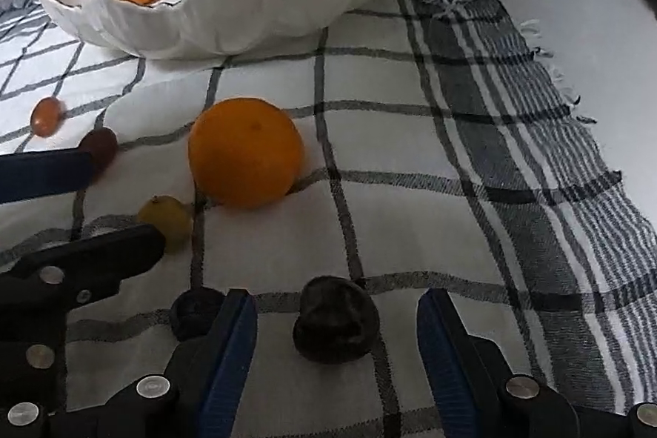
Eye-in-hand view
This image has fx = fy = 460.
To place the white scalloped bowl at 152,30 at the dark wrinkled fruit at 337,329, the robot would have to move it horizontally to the right in the image.
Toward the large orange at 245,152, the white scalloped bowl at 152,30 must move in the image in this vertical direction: down.
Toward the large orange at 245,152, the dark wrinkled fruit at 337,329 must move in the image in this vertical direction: up.
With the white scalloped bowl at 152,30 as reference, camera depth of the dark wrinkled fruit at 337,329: closer.
